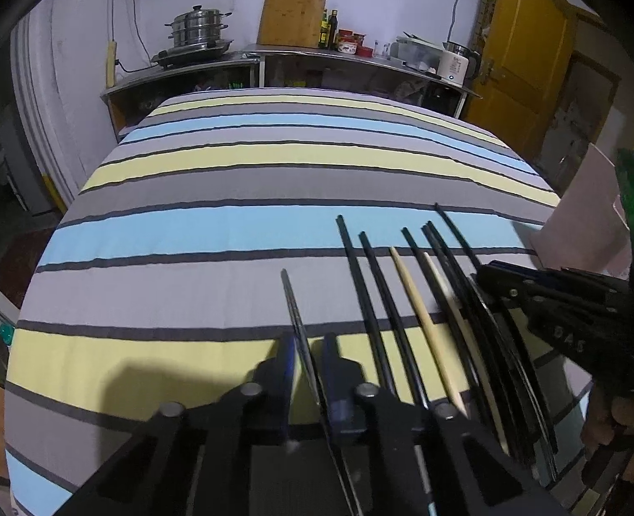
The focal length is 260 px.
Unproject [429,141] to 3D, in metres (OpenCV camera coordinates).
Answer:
(0.164, -0.171, 0.323)

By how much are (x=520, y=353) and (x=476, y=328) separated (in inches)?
1.82

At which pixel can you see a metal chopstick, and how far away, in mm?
(294, 303), 141 mm

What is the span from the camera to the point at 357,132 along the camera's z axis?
300 mm

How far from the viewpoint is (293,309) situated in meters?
0.139

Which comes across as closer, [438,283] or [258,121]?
[438,283]

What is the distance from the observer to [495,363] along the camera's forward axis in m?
0.129

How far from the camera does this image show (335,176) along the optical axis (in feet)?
0.737

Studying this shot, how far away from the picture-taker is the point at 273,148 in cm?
24.6

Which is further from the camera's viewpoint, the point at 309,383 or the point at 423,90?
the point at 423,90

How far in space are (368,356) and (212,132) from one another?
290 mm

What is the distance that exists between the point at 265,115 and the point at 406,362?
1.101 feet

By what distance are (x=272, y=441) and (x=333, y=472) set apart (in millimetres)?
53

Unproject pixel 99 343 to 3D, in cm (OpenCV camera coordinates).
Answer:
(-12.9, 4.8, 10.5)

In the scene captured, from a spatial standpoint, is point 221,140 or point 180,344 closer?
point 180,344

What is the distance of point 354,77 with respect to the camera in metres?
1.220

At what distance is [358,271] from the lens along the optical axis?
159mm

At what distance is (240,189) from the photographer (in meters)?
0.198
